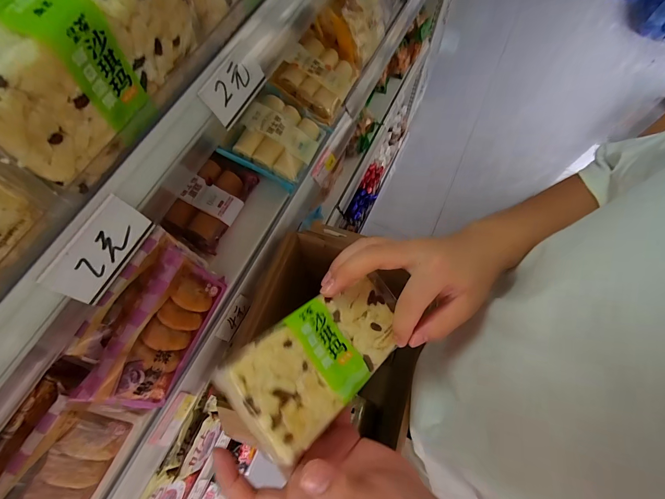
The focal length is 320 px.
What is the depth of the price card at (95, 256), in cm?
21.8
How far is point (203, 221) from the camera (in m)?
0.50
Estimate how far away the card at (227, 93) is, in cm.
27.7
